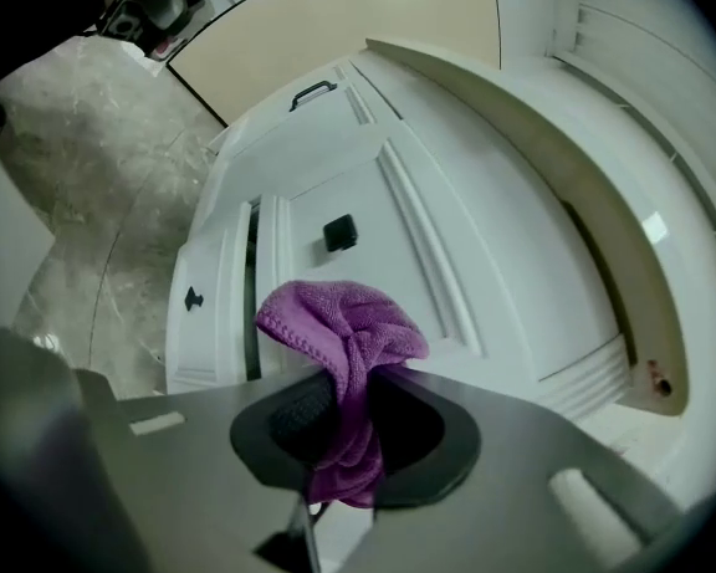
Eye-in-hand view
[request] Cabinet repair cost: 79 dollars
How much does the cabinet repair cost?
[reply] 79 dollars
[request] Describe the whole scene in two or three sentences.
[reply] A gripper holds a bunched-up purple cloth in front of white cabinetry with dark handles and knobs. A shiny grey floor with a marbled look is visible on the left. The wide-angle lens makes the furniture edges look curved.
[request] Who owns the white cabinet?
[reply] Can't tell from the photo.
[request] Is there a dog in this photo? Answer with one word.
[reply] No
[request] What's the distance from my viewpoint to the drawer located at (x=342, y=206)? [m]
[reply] roughly 0.176 meters
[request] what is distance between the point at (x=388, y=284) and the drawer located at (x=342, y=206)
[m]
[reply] roughly 0.094 meters
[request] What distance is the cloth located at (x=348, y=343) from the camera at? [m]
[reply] roughly 0.101 meters
